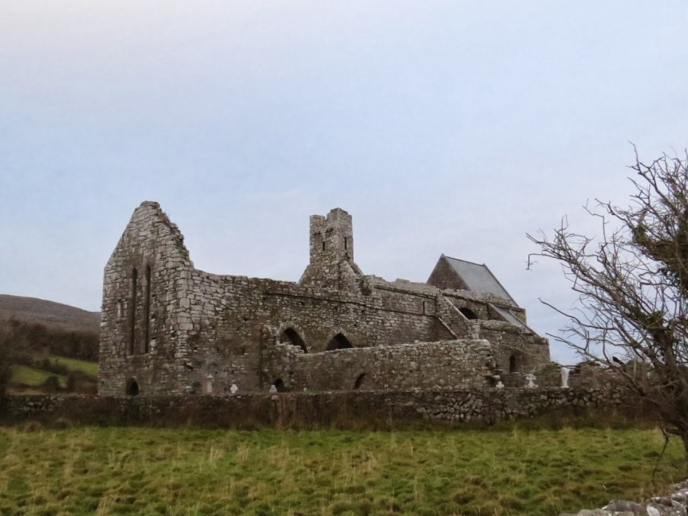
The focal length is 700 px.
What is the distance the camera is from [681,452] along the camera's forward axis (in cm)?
1185

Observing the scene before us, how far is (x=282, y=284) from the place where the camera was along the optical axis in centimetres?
2497

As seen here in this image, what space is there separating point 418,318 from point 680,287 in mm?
20847

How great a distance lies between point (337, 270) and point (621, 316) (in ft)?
71.3

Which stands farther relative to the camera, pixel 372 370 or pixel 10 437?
pixel 372 370

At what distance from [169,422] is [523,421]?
8440 mm

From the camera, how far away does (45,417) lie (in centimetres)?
1810

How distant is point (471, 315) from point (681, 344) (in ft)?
83.3

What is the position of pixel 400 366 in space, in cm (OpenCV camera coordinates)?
(168, 327, 2109)

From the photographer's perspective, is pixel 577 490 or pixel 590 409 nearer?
pixel 577 490

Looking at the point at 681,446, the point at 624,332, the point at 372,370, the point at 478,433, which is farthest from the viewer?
the point at 372,370

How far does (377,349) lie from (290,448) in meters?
7.97

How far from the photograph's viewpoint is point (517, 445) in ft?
42.8

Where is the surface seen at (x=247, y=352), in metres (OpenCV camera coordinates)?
(-3.28, 3.21, 23.59)

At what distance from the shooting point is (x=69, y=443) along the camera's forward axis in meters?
14.8

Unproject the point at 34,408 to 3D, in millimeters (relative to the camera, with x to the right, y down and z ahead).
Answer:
(-8285, 4023, 18546)

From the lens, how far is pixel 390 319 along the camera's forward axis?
28.8 metres

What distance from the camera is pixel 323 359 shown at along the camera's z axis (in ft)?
75.0

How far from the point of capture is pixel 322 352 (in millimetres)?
24317

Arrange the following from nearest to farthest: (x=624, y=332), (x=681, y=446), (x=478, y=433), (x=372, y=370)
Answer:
1. (x=624, y=332)
2. (x=681, y=446)
3. (x=478, y=433)
4. (x=372, y=370)

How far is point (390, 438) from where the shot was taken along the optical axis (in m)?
14.5

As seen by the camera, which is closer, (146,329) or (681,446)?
(681,446)

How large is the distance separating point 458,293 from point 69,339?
24860mm
